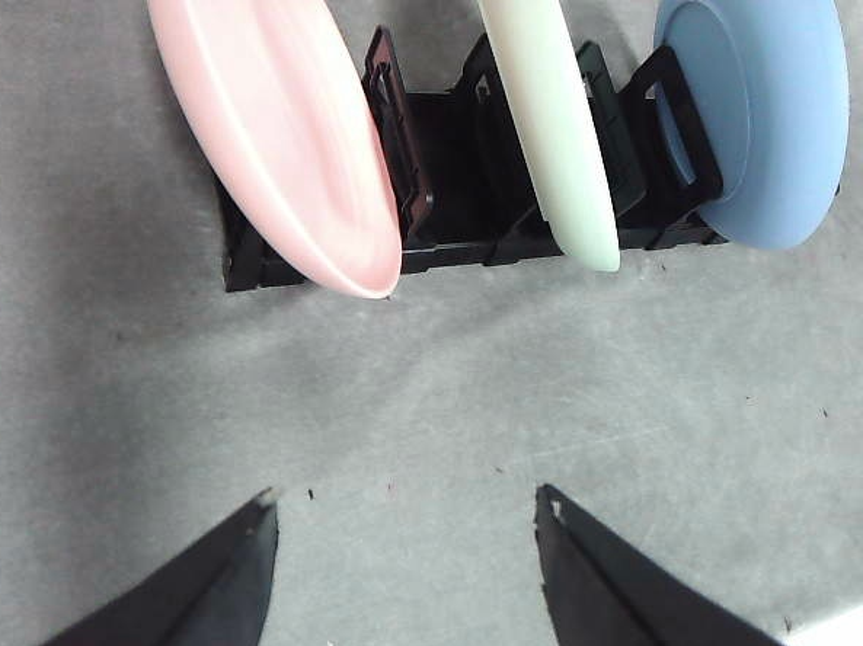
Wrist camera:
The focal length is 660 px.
Image up/down needed from the gripper's centerline for the green plate at x=552, y=118: up
blue plate position in the image: x=767, y=118
L/R of the pink plate at x=280, y=133 w.r.t. gripper: left
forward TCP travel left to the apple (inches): apple not found
